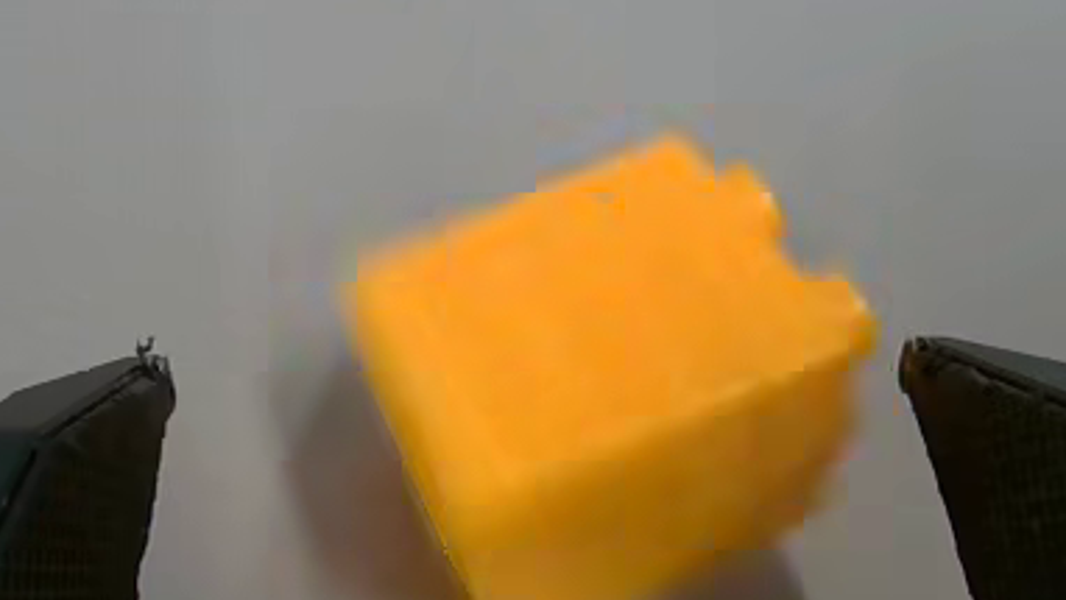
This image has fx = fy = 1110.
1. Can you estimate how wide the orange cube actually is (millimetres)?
45 millimetres
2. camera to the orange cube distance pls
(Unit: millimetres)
99 millimetres
